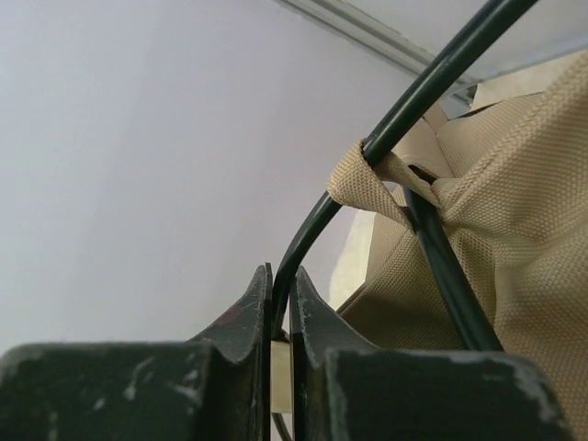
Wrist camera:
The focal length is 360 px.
Query: I want to know how far the surface at column 341, row 279 is from the camera. [mm]
Result: 491 mm
Query: Tell me how much more distant the surface at column 550, row 28 is than the thin black pole @ column 386, row 129. [mm]
Result: 325 mm
Query: In terms of depth, which comes first from the camera: the surface at column 241, row 209 or the surface at column 477, row 209?
Result: The surface at column 477, row 209
Query: Find how much deeper the surface at column 73, row 114 is than the surface at column 528, row 173 in this image. [mm]
Result: 339 mm
Query: How much distance separates the camera from the surface at column 201, row 185 in mm?
Result: 489 mm
Query: dist the surface at column 73, row 114 to the thin black pole @ column 386, row 129 in mm?
Result: 464 mm
